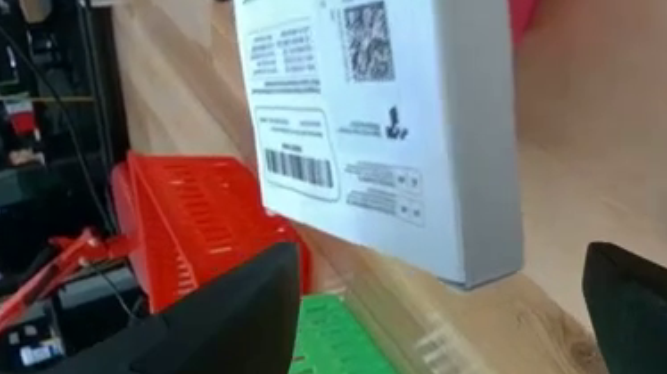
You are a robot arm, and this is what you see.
Question: Estimate, in the real 3D scene, the distance from the spot at (557,166) to the spot at (325,177). I need it in inches. Digits only.
Answer: 2.2

Question: Tell me which of the spot at (325,177) and the spot at (350,246) is more distant from the lens.
Answer: spot at (350,246)

Question: Need depth of the spot at (557,166) from the camera. I need it in inches. Digits only.
Answer: 5.2

Question: Determine the distance from the spot at (439,325) to the spot at (551,121). I need it in inches. Digits only.
Answer: 3.5

